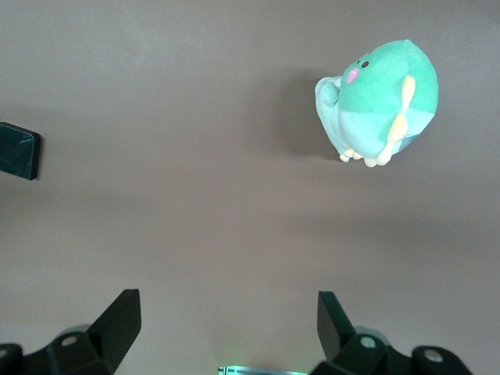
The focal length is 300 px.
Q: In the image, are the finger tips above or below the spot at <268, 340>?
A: The finger tips appear above the spot at <268, 340> in the image.
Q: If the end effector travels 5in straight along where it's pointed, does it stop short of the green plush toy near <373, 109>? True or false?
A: true
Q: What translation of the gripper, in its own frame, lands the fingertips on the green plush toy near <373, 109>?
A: It's 140mm to the right, 124mm up and 165mm forward in the gripper's frame.
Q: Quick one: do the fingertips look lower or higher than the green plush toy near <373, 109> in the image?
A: The fingertips are lower in the image.
